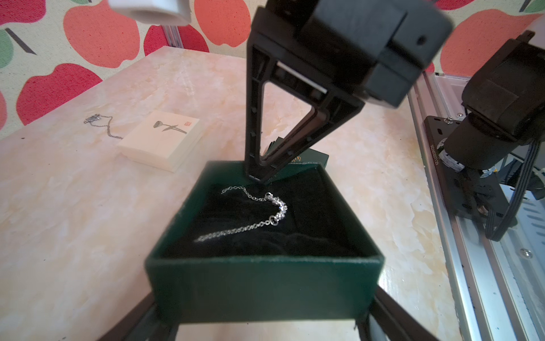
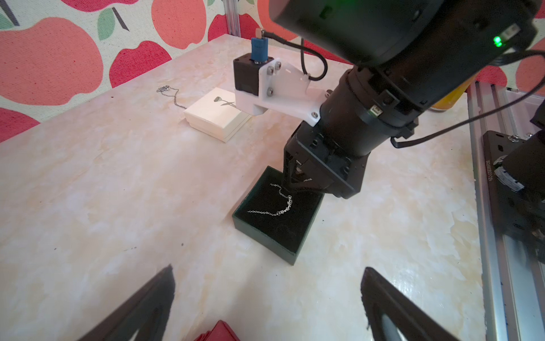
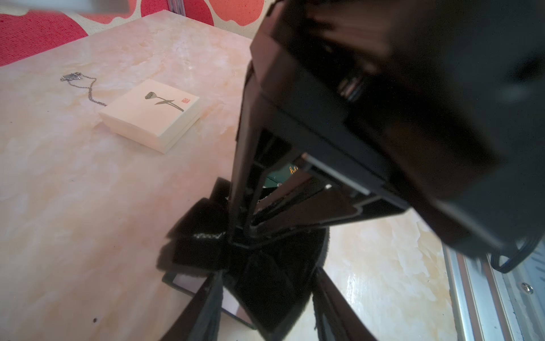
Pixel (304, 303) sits 4 inches from the camera.
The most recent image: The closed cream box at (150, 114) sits 10 inches from the camera.
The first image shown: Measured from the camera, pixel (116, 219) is 10 inches away.
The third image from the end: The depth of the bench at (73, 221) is 10 inches.
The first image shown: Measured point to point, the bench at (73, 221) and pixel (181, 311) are 11 inches apart.
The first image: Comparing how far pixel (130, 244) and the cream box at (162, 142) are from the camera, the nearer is pixel (130, 244).
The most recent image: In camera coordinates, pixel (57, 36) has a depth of 15 inches.
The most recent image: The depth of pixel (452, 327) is 7 inches.
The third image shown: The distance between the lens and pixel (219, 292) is 3 inches.
